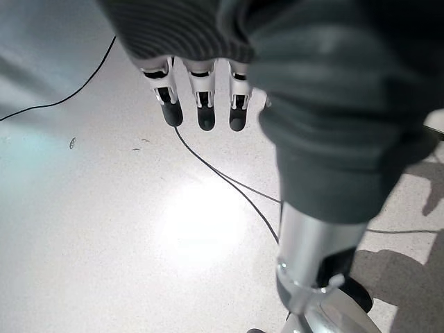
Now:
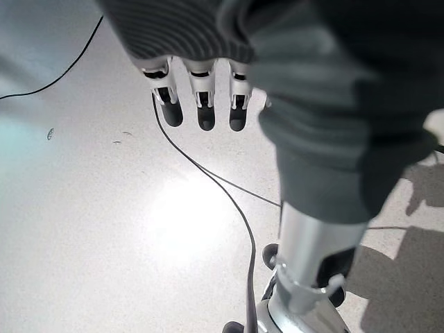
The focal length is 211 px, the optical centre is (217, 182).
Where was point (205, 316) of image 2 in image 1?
[226, 322]
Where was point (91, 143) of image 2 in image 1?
[111, 152]
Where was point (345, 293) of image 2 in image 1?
[373, 299]
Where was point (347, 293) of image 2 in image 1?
[375, 299]
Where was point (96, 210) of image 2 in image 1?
[116, 216]
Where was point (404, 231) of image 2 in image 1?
[434, 235]
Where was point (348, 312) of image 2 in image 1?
[376, 320]
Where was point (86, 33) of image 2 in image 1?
[104, 46]
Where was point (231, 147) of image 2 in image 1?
[248, 152]
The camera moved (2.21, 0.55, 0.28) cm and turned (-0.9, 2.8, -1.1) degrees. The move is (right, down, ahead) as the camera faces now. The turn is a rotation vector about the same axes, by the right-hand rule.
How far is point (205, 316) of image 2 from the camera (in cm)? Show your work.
In image 1: (226, 322)
Lens distortion: small
Corrected for the turn = (226, 322) rotated by (0.9, -2.8, 1.1) degrees = (213, 317)
Disparity in x = 213 - 205 = 8 px, too small to triangulate
Depth ≈ 56.4 cm
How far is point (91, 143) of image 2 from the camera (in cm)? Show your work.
In image 1: (111, 152)
Lens distortion: small
Corrected for the turn = (111, 152) rotated by (0.9, -2.8, 1.1) degrees = (98, 146)
Disparity in x = 98 - 91 = 7 px, too small to triangulate
Depth ≈ 82.5 cm
